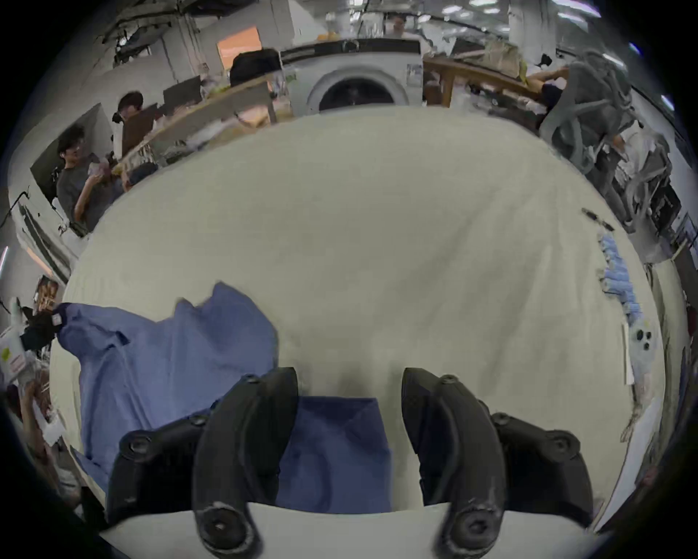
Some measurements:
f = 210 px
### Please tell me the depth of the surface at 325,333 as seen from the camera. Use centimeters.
Roughly 15 cm

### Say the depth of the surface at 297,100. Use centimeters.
Roughly 66 cm

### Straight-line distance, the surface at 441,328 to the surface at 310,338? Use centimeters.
Roughly 10 cm

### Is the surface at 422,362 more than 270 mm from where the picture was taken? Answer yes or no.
No

